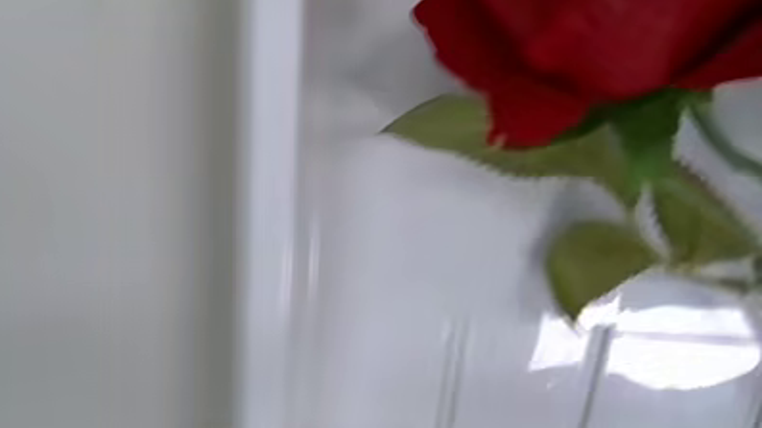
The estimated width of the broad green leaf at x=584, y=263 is 3.2 cm.
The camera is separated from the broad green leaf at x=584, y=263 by 24.2 cm.
